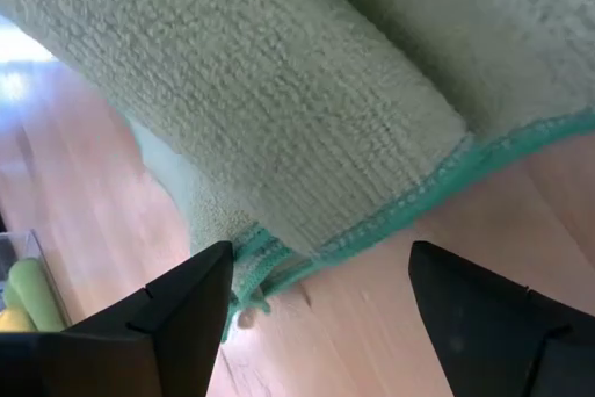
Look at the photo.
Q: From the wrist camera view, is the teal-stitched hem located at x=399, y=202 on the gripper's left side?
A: nope
